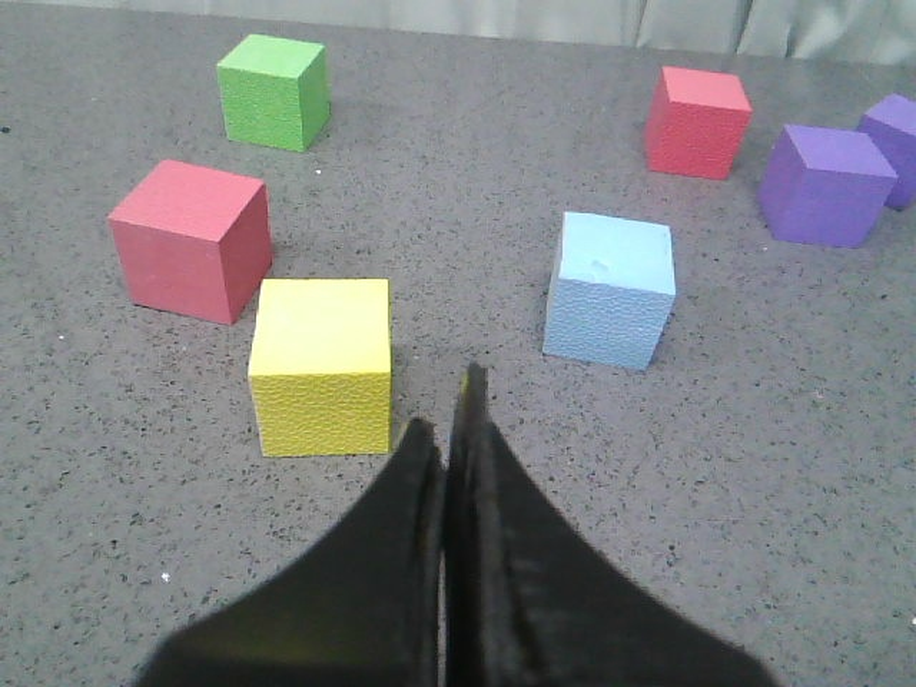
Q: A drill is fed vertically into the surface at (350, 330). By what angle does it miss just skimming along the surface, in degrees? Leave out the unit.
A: 89
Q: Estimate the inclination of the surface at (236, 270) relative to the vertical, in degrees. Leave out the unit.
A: 1
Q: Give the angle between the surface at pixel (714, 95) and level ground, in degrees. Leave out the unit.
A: 1
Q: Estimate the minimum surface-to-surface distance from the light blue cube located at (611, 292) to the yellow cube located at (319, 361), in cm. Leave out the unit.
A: 8.6
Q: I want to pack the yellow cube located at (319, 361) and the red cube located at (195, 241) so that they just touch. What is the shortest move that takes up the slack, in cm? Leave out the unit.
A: 4.2
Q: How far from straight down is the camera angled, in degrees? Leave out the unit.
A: 45
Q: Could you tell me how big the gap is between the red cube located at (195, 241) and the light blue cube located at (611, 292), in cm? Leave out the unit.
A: 16.5
